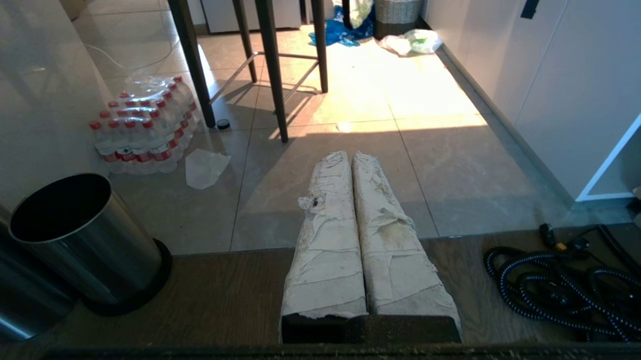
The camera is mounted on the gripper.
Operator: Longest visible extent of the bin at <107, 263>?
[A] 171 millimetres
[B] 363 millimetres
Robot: B
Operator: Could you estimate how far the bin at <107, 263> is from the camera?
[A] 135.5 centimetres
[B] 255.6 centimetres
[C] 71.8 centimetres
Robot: C
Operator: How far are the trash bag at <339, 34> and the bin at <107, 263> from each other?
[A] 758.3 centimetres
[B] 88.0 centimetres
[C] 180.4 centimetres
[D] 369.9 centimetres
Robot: C
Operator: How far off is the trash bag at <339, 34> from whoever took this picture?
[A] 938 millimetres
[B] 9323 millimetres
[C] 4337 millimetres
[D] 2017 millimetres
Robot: D
